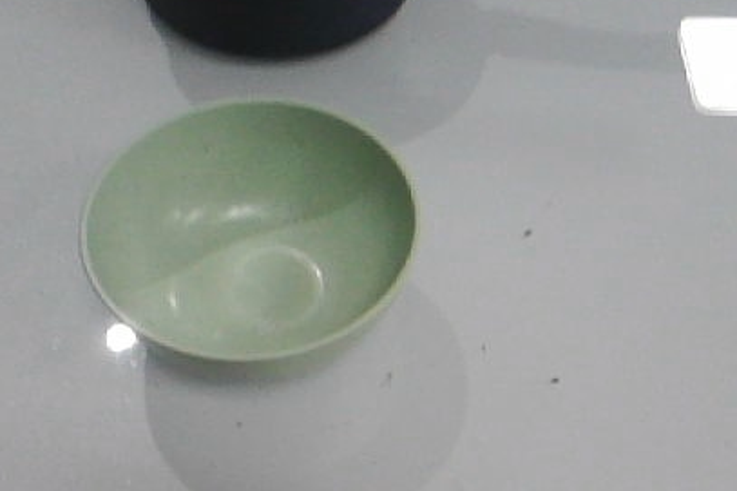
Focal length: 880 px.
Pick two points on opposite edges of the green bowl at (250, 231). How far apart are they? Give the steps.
Real size: about 13.3 cm
Edges: (84, 231), (415, 231)
Size in the image = 415 - 84 = 331 px
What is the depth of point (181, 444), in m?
0.361
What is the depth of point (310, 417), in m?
0.367
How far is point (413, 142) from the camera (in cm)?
45.3
